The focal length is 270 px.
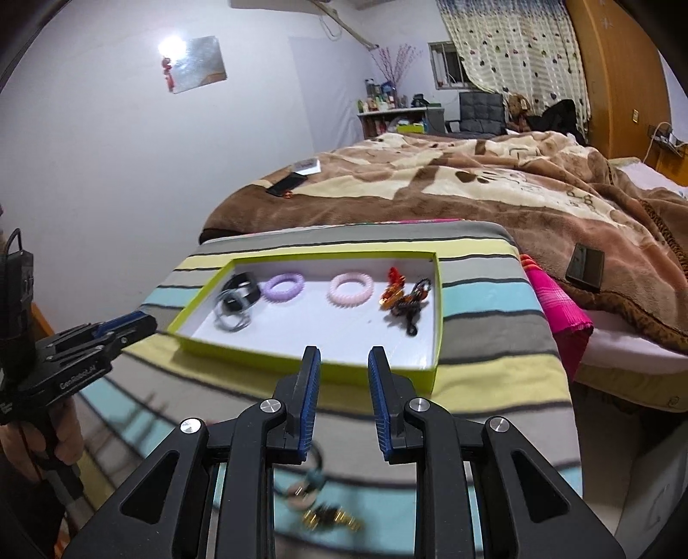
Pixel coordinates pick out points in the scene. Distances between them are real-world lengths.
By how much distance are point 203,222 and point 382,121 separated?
1.963m

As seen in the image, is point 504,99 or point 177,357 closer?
point 177,357

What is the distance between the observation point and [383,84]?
2.165 meters

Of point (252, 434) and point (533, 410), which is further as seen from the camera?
point (533, 410)

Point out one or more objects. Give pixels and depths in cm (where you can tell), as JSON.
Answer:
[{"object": "pink cloth", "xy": [554, 308], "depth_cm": 29.7}, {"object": "dark phone", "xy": [585, 266]}, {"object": "lime-rimmed tray", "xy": [259, 354], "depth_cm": 20.7}]

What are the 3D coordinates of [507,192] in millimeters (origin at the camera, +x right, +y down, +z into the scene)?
(444, -259, 578)

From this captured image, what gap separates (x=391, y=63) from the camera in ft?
6.476

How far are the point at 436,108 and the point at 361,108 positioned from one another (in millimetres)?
740

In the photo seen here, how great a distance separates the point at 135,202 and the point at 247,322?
1.419 meters

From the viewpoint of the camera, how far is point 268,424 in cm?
6.9

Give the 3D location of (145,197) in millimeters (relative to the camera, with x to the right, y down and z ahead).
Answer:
(-1112, -518, 1126)

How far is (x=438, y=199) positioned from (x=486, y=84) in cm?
209.1

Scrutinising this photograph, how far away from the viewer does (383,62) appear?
200.2 cm

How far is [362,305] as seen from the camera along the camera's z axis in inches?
10.71

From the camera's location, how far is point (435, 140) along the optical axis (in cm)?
132.8

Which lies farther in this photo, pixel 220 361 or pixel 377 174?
pixel 377 174

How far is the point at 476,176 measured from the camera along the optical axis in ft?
2.245

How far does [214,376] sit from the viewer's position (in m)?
0.233
